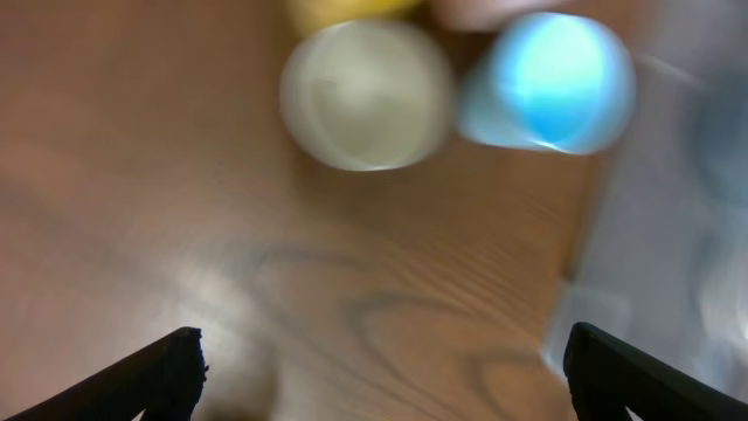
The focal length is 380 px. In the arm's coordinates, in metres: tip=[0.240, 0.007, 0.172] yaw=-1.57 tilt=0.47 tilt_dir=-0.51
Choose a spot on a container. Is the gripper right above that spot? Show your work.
Container: pixel (685, 234)
Spot straight below the gripper: (314, 244)
Offset right in the picture ≈ 0.341 m
Offset up in the picture ≈ 0.001 m
Picture right, in the arm's axes = (cos(yaw), sin(yaw)) = (cos(-1.57), sin(-1.57)) = (0.001, -1.000)
Picture up, in the arm's axes = (-sin(yaw), cos(yaw)) = (1.000, 0.001)
Move = offset right · picture right + offset up · picture up = 0.341 · (0.001, -1.000) + 0.001 · (1.000, 0.001) = (0.001, -0.341) m
Target = tip + move = (0.240, 0.007) + (0.001, -0.341) = (0.241, -0.334) m
Distance to move = √(0.001² + (-0.341)²) = 0.341 m
Lined up (within 0.02 m)? 0.341 ≥ 0.02, so no
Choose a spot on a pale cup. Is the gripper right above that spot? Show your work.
Pale cup: pixel (365, 95)
Spot straight below the gripper: (314, 244)
Offset right in the picture ≈ 0.036 m
Offset up in the picture ≈ 0.108 m
Picture right, in the arm's axes = (cos(yaw), sin(yaw)) = (cos(-1.57), sin(-1.57)) = (0.001, -1.000)
Picture up, in the arm's axes = (-sin(yaw), cos(yaw)) = (1.000, 0.001)
Move = offset right · picture right + offset up · picture up = 0.036 · (0.001, -1.000) + 0.108 · (1.000, 0.001) = (0.108, -0.036) m
Target = tip + move = (0.240, 0.007) + (0.108, -0.036) = (0.348, -0.029) m
Distance to move = √(0.108² + (-0.036)²) = 0.114 m
Lined up (within 0.02 m)? 0.114 ≥ 0.02, so no
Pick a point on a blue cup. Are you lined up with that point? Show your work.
Blue cup: pixel (547, 81)
Spot straight below the gripper: (314, 244)
Offset right in the picture ≈ 0.128 m
Offset up in the picture ≈ 0.104 m
Picture right, in the arm's axes = (cos(yaw), sin(yaw)) = (cos(-1.57), sin(-1.57)) = (0.001, -1.000)
Picture up, in the arm's axes = (-sin(yaw), cos(yaw)) = (1.000, 0.001)
Move = offset right · picture right + offset up · picture up = 0.128 · (0.001, -1.000) + 0.104 · (1.000, 0.001) = (0.104, -0.128) m
Target = tip + move = (0.240, 0.007) + (0.104, -0.128) = (0.344, -0.121) m
Distance to move = √(0.104² + (-0.128)²) = 0.165 m
Lined up (within 0.02 m)? 0.165 ≥ 0.02, so no
